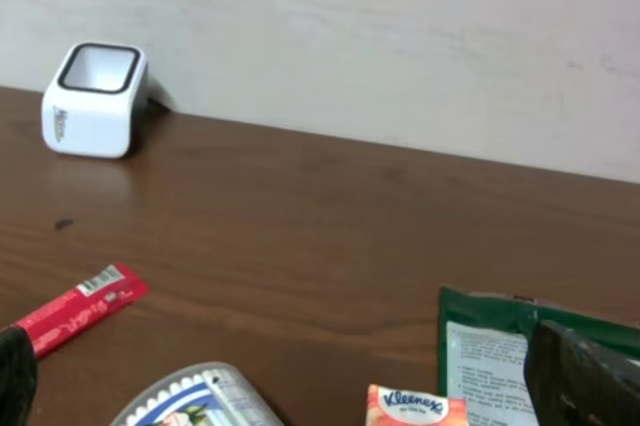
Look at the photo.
Seen from the wrist camera, the packet at pixel (417, 425) is offset from the fingertips by 71 mm to the right.
Compared with the fingertips, the barcode sits off to the side by 113 mm to the left.
